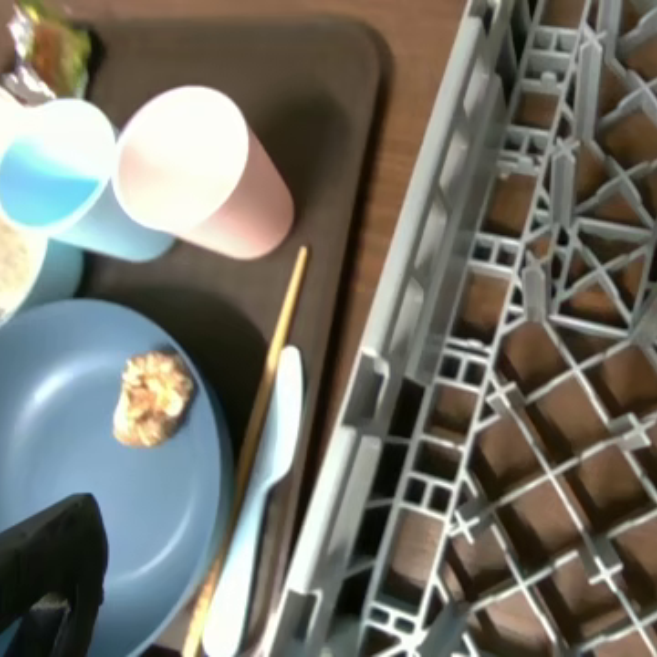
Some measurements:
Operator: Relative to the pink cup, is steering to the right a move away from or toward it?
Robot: away from
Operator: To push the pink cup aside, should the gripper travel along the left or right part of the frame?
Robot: left
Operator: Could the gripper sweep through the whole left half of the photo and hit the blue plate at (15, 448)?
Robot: yes
